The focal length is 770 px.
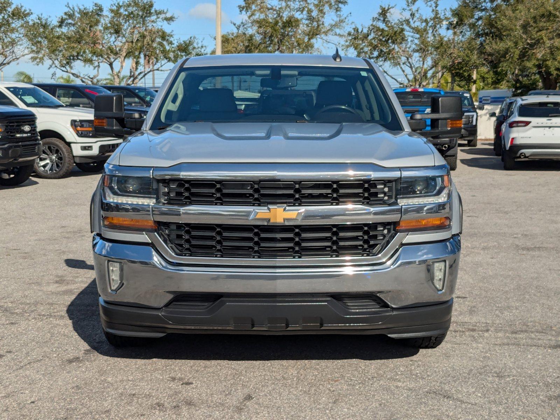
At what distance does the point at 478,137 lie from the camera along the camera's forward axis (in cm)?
3094

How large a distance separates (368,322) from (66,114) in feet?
40.1

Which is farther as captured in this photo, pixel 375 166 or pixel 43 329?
pixel 43 329

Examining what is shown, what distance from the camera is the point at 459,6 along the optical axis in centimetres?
3675

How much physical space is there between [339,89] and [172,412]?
2798mm

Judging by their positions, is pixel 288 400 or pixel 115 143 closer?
pixel 288 400

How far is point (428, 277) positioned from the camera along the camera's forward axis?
4.00 meters

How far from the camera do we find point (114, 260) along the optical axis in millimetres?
4020

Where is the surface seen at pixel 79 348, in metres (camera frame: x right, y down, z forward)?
(-1.24, 0.85, 4.72)

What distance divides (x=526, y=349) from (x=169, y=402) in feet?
7.33

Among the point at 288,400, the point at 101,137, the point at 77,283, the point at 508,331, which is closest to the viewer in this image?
the point at 288,400

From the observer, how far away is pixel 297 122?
16.7ft

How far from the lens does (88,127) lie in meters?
14.9

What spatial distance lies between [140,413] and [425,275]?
5.23 feet

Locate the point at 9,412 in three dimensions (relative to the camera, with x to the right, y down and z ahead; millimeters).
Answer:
(-1322, 992, 3748)

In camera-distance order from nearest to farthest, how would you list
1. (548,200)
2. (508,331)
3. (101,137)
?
(508,331) → (548,200) → (101,137)

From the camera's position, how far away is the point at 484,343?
4844 millimetres

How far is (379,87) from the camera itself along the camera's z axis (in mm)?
5602

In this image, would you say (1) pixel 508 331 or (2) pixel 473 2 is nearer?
(1) pixel 508 331

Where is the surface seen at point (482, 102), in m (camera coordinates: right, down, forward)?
(10.13, -5.40, 38.44)

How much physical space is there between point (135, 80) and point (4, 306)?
4218 cm

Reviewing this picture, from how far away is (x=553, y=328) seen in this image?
5.17m

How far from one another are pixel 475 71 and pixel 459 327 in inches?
1495
